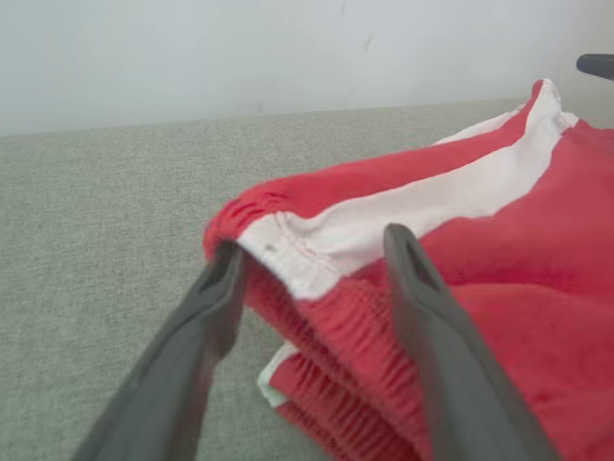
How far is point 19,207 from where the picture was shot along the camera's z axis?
0.620 feet

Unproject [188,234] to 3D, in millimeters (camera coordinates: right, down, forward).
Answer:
(-55, 2, 185)

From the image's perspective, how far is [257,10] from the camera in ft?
1.24

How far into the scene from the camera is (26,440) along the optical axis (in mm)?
117

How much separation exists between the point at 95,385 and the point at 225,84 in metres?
0.35

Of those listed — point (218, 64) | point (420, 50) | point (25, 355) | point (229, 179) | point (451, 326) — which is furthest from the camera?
point (420, 50)

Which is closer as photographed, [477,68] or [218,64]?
[218,64]

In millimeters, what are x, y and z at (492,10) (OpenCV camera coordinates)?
(214, -254, 440)

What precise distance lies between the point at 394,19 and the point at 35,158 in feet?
1.21

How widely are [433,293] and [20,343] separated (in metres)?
0.14

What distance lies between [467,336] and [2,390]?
0.468 ft

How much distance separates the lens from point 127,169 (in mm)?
222

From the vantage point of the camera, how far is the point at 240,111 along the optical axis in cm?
44.0

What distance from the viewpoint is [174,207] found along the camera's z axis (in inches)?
7.80

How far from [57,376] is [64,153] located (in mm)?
148

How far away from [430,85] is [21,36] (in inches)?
16.93

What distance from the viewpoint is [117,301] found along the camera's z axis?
154mm

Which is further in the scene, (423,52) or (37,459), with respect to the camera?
(423,52)

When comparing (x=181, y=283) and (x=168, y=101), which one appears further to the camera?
(x=168, y=101)

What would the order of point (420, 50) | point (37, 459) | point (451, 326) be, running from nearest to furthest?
point (451, 326) → point (37, 459) → point (420, 50)

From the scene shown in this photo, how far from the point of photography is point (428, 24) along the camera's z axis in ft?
1.42

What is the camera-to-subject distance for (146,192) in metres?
0.21

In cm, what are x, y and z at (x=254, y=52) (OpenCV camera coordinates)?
(-5.3, -18.3, 40.2)
